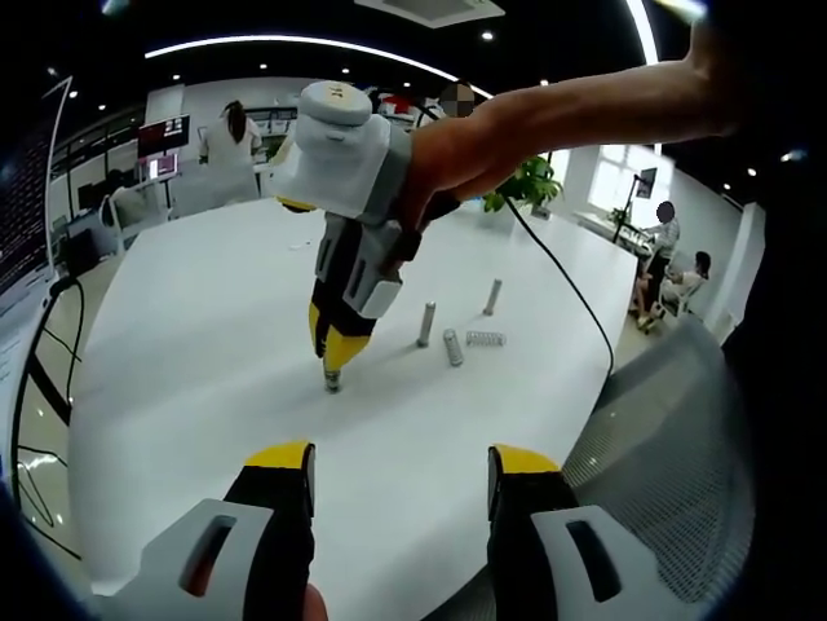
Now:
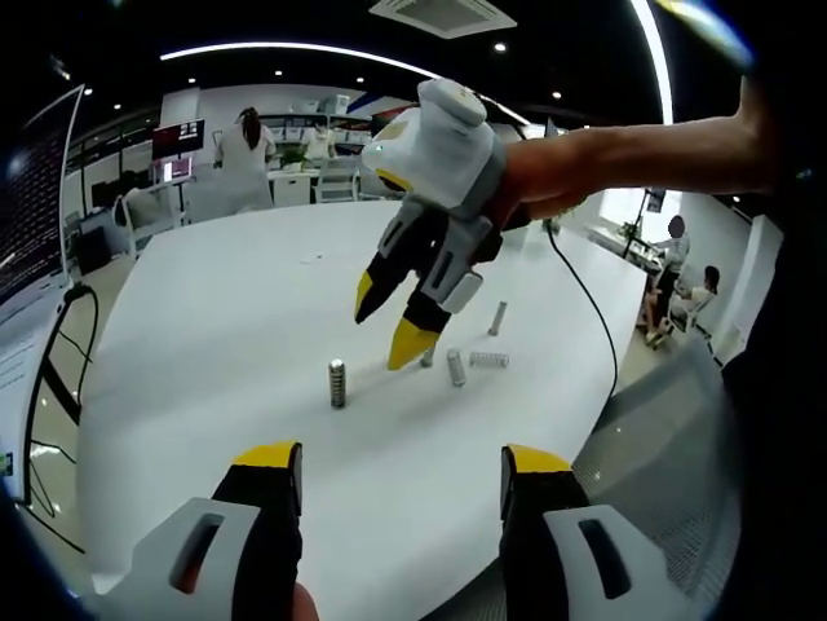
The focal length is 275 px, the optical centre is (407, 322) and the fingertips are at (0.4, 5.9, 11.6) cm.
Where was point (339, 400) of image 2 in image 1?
[333, 384]
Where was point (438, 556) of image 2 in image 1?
[439, 547]
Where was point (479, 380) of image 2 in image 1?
[476, 360]
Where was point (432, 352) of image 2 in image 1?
[427, 334]
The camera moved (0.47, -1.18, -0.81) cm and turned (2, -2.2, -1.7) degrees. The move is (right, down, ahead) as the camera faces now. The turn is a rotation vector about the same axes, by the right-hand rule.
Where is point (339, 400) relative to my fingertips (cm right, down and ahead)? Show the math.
In image 1: (333, 384)
Lens distortion: small
With the camera's turn undone = (333, 384) rotated by (-2, 2.2, 1.7) degrees = (342, 391)
Parallax in y = 391 - 400 = -9 px, too small to triangulate
Depth by eye: about 26.0 cm
Right of the camera: about -6.8 cm
Down from the camera: about 7.8 cm
Offset = (right, down, depth) - fingertips = (-6.8, 7.8, 26.0) - (0.4, 5.9, 11.6) = (-7.2, 1.9, 14.4) cm
If I closed now, would that point be between the fingertips? no
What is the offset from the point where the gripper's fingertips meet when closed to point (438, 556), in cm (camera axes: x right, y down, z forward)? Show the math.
In image 1: (439, 547)
Lens distortion: too large to triangulate
Depth by eye: about 15.4 cm
Right of the camera: about 2.5 cm
Down from the camera: about 18.2 cm
Offset = (right, down, depth) - fingertips = (2.5, 18.2, 15.4) - (0.4, 5.9, 11.6) = (2.1, 12.3, 3.8) cm
If I closed now, would that point be between the fingertips? no
